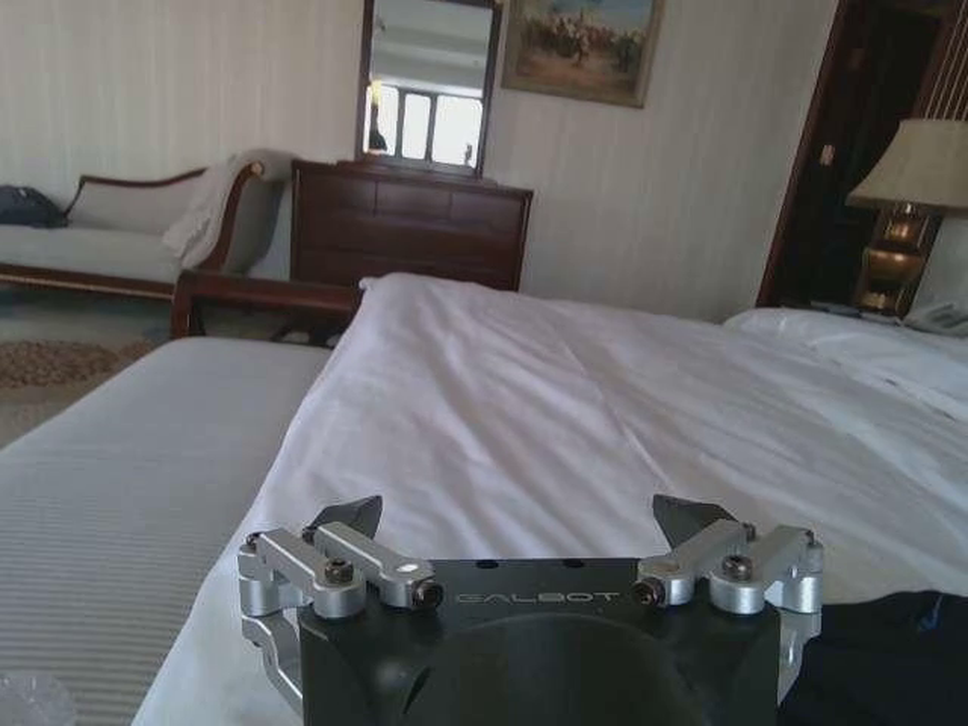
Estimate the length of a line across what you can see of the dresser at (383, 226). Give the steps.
Real size ≈ 114.8 cm
Edges: (292, 222), (525, 233)
Apparent size = √((525 - 292)² + (233 - 222)²) = 233 px
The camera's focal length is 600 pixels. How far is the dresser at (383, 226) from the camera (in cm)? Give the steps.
Distance from the camera = focal length × real size / apparent size = 600 × 114.8 / 233 = 295.6 cm
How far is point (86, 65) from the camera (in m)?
3.034
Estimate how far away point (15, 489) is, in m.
0.754
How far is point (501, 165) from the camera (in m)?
3.357
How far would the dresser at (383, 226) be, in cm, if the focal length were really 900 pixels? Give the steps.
Distance from the camera = focal length × real size / apparent size = 900 × 114.8 / 233 = 443.4 cm
